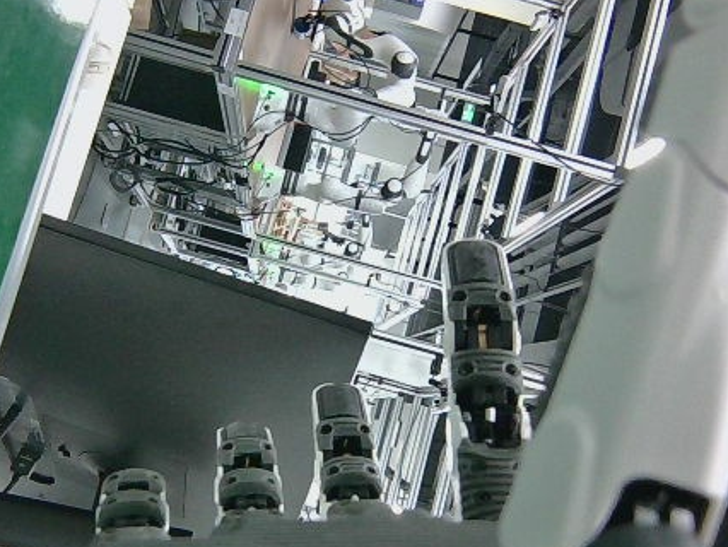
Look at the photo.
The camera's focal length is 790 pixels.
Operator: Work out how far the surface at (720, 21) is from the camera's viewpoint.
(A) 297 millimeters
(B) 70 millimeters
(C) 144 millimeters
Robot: B
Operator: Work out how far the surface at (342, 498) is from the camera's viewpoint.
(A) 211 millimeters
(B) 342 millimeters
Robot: A
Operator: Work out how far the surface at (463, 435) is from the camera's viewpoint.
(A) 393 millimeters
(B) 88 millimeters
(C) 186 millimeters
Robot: C
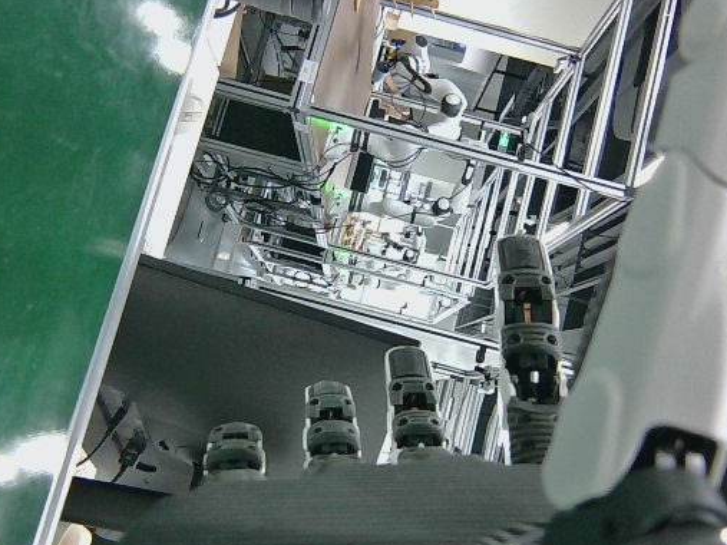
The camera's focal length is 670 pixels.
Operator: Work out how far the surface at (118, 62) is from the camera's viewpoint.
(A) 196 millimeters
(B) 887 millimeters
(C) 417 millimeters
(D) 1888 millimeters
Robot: A
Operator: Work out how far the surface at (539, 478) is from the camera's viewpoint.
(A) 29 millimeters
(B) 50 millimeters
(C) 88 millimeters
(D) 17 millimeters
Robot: C
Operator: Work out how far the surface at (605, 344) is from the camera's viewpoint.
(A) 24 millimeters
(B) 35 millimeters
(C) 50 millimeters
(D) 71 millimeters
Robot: D
